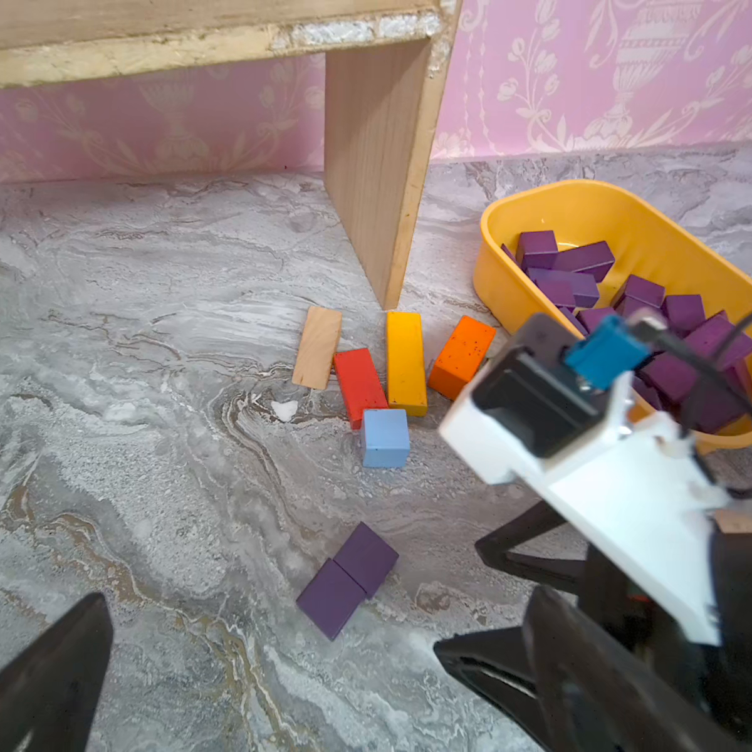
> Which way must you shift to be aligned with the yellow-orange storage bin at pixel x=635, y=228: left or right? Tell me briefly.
Confirmed: right.
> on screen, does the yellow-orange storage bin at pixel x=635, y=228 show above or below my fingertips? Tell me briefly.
The yellow-orange storage bin at pixel x=635, y=228 appears above the fingertips in the image.
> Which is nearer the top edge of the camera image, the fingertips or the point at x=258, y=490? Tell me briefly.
The point at x=258, y=490 is closer to the top edge than the fingertips.
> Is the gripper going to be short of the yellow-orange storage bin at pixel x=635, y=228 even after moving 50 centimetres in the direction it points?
no
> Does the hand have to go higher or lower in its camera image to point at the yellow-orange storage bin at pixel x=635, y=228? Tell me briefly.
Up, in the camera frame.
